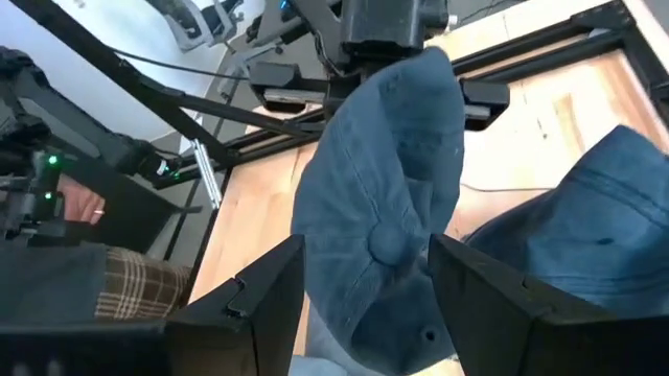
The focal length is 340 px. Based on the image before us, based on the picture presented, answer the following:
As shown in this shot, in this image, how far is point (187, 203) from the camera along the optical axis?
2.465m

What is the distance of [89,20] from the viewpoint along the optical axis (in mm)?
2522

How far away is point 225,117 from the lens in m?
0.650

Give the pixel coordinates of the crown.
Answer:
(387, 209)

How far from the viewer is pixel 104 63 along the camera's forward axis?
57.1 centimetres

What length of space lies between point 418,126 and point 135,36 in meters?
3.367

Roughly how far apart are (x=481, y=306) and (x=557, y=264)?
21.8 centimetres

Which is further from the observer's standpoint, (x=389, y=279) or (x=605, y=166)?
(x=605, y=166)

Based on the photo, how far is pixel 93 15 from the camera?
253.8 centimetres

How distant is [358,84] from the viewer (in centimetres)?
24.0

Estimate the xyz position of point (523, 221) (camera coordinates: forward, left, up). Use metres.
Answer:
(0.279, -0.151, -0.028)

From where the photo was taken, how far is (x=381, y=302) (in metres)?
0.120

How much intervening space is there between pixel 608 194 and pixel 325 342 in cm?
31.4

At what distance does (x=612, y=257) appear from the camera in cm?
23.9

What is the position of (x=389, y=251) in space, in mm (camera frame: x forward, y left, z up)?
(122, -17, -23)

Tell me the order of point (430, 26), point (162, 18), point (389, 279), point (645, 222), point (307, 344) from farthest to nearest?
point (162, 18) → point (307, 344) → point (645, 222) → point (430, 26) → point (389, 279)

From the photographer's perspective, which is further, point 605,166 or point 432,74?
point 605,166

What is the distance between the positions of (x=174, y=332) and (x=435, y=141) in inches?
5.62
